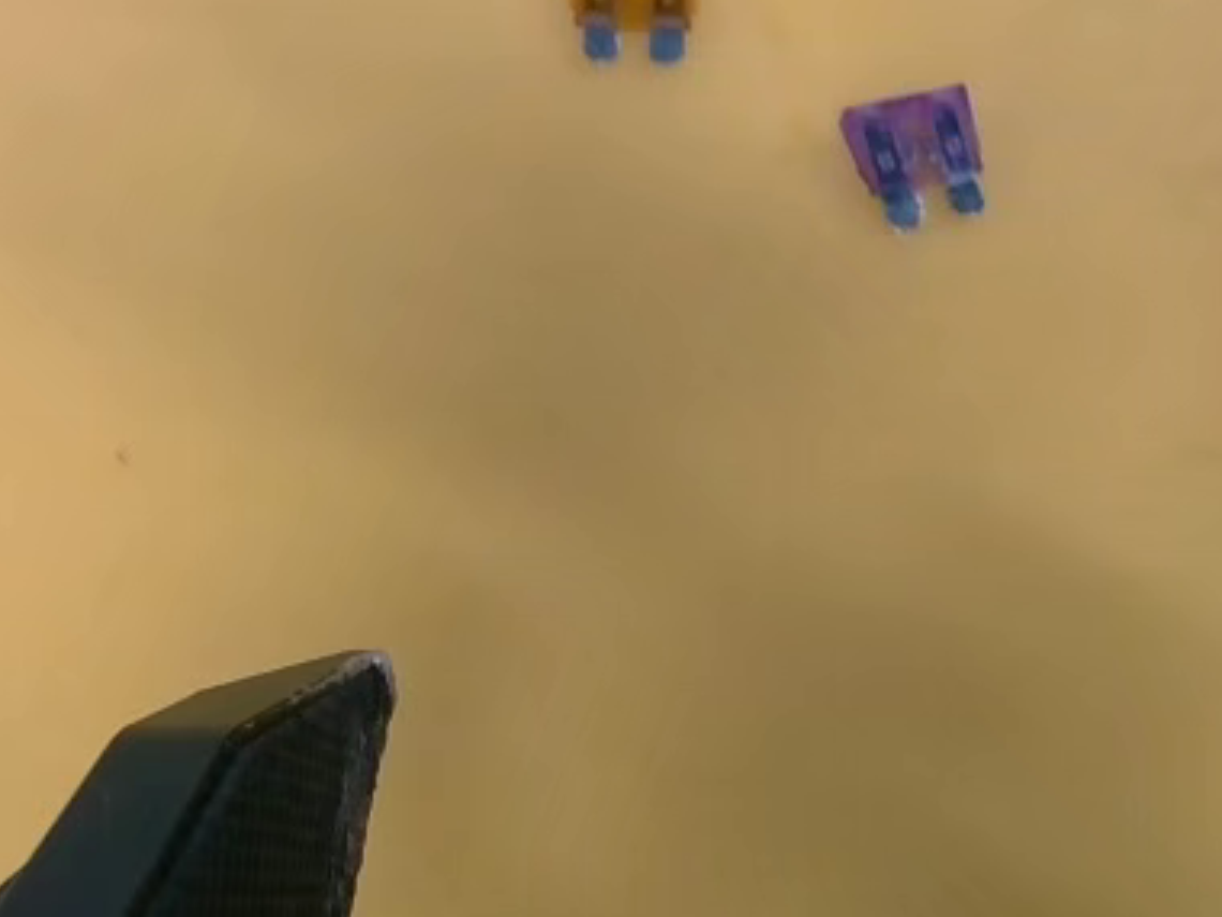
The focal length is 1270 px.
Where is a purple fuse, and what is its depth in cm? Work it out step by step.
Position in the image: (911, 143)
Endpoints: (860, 173), (976, 148)
Size in pixels = √((976 - 860)² + (173 - 148)²) = 119 px
Real size ≈ 1.7 cm
Distance = focal length · real size / size in pixels = 1270 · 1.7 / 119 = 18.1 cm
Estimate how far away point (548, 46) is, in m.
0.18
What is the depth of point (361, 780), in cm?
9.7
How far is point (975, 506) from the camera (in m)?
0.16
